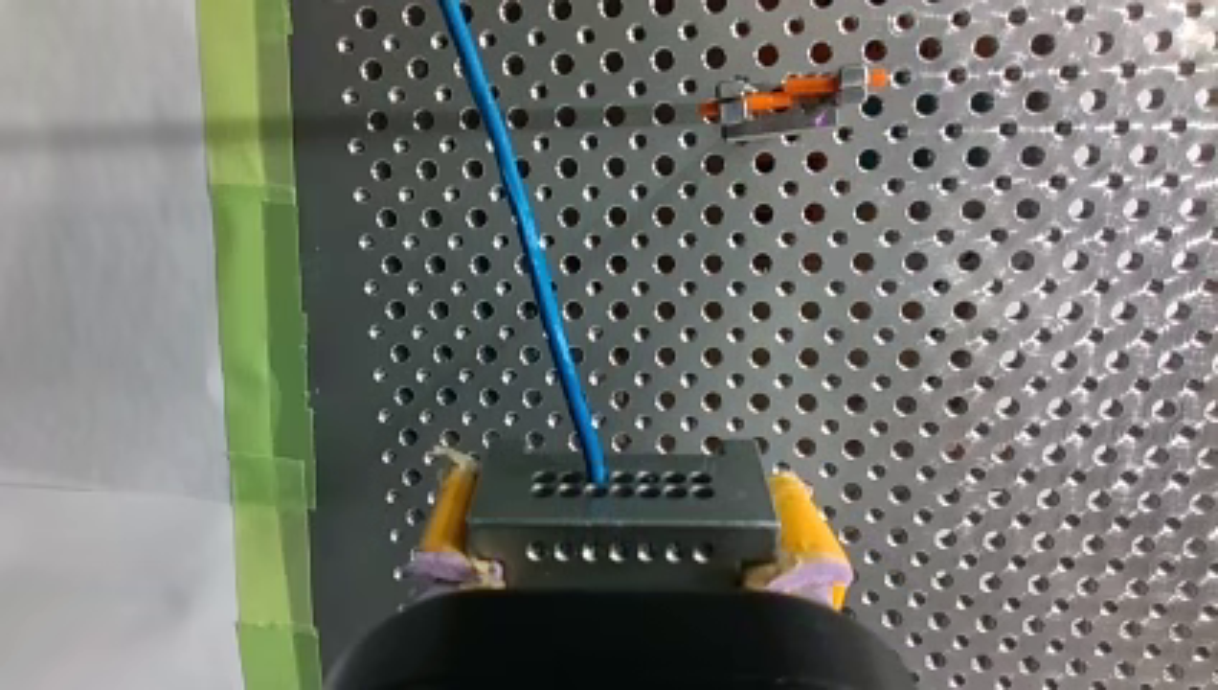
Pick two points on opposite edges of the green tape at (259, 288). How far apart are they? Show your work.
True span: about 4.0 cm
Edge pixels: (223, 346), (307, 342)
Apparent span = sqrt((307 - 223)^2 + (346 - 342)^2) = 84 px
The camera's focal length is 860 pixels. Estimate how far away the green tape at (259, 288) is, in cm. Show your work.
Distance from the camera = focal length * true span / apparent span = 860 * 4.0 / 84 = 41.0 cm
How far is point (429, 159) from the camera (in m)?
0.36
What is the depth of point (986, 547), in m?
0.38
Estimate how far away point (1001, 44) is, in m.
0.32
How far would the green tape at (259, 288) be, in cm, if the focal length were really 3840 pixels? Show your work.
Distance from the camera = focal length * true span / apparent span = 3840 * 4.0 / 84 = 182.9 cm
